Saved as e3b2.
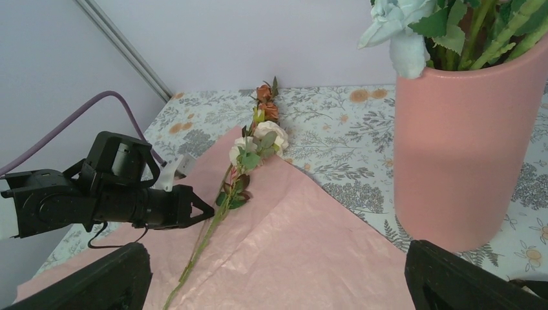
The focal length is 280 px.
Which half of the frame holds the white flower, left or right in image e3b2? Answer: right
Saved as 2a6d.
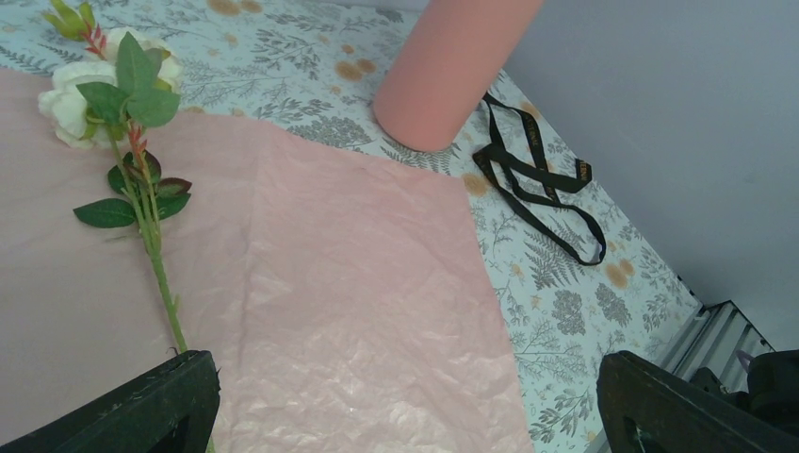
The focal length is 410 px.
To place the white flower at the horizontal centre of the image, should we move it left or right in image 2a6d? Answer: right
